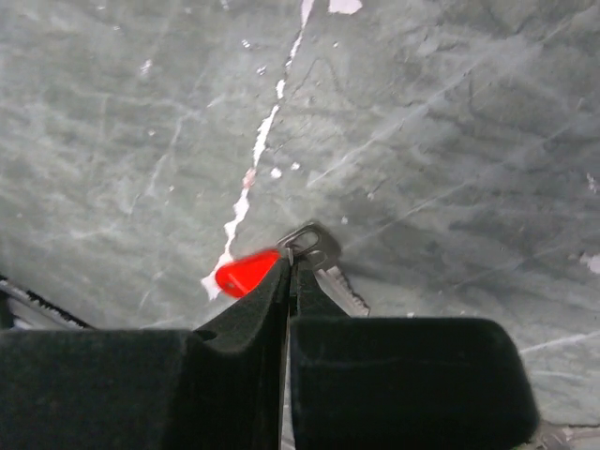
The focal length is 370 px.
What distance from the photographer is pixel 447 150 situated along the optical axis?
0.368 feet

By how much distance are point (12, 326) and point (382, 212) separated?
0.338 m

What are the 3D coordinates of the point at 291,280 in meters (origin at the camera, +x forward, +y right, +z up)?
(0.129, -0.006, -0.020)

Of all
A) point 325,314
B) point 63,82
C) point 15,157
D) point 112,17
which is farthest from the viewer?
point 15,157

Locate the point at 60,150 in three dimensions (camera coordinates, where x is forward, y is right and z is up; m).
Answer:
(0.170, -0.115, 0.033)

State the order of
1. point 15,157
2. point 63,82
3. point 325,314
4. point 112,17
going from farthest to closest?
1. point 15,157
2. point 63,82
3. point 112,17
4. point 325,314

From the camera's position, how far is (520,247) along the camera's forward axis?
12.2 cm

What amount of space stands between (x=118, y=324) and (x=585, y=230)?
0.263 m

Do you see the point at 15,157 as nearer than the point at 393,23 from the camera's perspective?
No

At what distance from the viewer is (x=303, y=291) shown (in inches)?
4.21

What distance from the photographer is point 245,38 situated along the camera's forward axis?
113mm

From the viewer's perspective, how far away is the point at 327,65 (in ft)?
0.360

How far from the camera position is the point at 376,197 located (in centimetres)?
12.9

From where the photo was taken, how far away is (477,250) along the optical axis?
5.03 inches

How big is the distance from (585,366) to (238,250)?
0.482 ft

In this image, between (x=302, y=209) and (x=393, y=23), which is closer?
(x=393, y=23)

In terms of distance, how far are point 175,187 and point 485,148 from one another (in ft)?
0.395

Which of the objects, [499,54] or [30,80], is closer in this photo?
[499,54]

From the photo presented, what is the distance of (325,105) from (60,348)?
0.101 meters

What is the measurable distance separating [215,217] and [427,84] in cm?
10.1

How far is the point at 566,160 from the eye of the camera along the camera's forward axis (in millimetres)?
103

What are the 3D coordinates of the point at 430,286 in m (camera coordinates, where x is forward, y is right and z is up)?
(0.143, 0.048, -0.025)

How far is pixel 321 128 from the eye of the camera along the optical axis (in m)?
0.122
